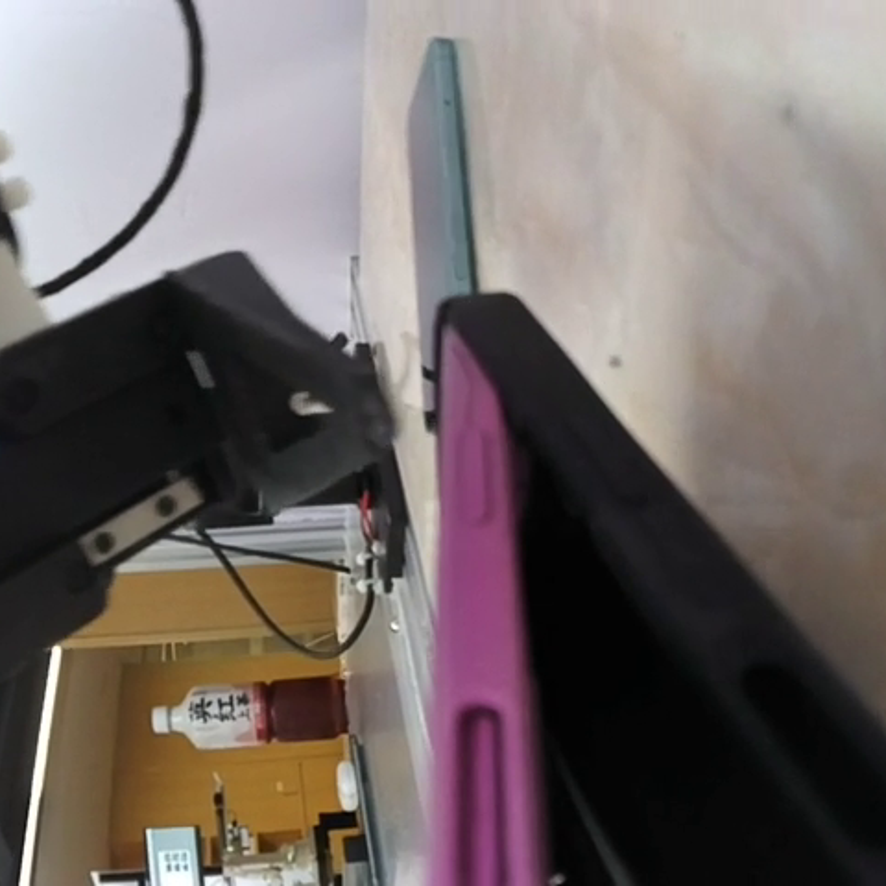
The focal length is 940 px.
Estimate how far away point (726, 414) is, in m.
0.151
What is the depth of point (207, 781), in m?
5.851
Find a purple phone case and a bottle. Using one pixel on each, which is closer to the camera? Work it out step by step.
Purple phone case: at (484, 813), depth ≈ 6.1 cm
Bottle: at (251, 715), depth ≈ 104.3 cm
Depths: 6.1 < 104.3
Closer to the camera: purple phone case
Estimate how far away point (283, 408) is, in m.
0.232
